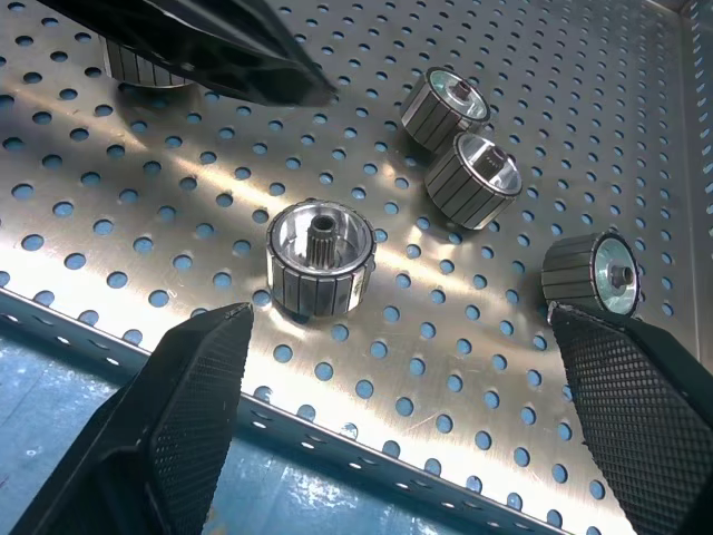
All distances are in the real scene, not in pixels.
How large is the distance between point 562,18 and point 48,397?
1.361 feet

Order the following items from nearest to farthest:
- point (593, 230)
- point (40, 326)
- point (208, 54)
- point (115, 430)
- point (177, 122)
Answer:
point (115, 430), point (208, 54), point (40, 326), point (177, 122), point (593, 230)

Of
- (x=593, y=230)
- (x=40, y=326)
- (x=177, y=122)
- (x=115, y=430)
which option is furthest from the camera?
(x=593, y=230)

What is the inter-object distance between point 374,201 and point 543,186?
110mm

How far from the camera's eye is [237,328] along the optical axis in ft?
0.31

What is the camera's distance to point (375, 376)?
16.7 cm

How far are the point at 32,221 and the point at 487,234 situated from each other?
191mm

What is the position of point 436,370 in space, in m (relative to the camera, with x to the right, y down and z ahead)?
(0.035, 0.042, 0.175)

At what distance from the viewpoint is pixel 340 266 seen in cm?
15.2

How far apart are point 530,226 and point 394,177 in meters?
0.08

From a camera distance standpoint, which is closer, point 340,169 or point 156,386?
point 156,386

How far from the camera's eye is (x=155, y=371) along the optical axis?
0.229ft

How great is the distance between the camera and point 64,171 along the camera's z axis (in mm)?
166

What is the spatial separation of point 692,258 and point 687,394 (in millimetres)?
242

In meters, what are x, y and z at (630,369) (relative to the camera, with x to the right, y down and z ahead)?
(0.049, 0.018, 0.075)

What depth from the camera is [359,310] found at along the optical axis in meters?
0.18

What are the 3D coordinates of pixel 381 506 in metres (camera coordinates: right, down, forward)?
(0.012, 0.090, 0.164)

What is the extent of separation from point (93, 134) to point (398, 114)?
144 mm

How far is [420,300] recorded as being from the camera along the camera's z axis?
0.19 m

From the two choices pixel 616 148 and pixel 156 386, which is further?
pixel 616 148

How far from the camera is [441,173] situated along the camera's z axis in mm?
202

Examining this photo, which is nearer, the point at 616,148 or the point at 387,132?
the point at 387,132

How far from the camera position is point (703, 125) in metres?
0.32
